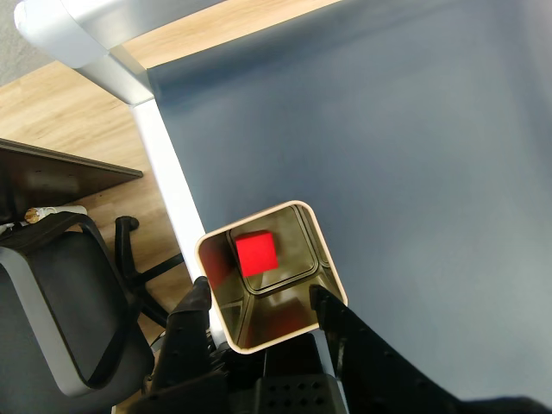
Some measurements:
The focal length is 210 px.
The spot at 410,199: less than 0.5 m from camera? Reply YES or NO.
YES.
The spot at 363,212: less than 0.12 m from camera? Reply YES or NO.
NO.
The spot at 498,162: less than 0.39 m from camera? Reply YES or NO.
YES.
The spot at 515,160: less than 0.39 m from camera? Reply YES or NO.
YES.
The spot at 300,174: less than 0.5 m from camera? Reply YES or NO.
YES.
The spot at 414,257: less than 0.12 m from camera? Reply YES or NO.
NO.
